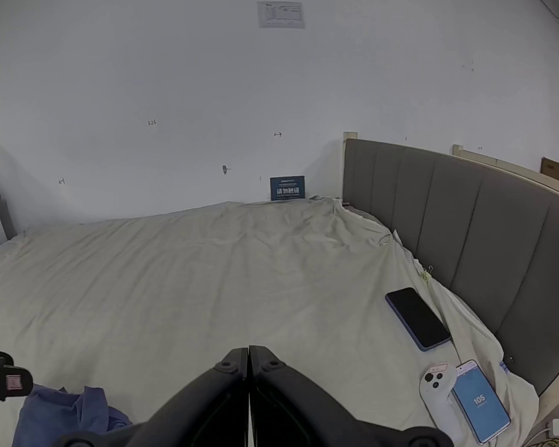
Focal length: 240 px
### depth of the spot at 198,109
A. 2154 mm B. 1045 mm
B.

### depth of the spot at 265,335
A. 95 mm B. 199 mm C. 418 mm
C.

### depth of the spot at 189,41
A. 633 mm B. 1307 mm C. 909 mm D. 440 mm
C.

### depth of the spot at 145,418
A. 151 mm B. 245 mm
B.

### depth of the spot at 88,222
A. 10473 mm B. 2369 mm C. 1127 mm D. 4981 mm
C.

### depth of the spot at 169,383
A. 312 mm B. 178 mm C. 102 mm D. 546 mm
A.

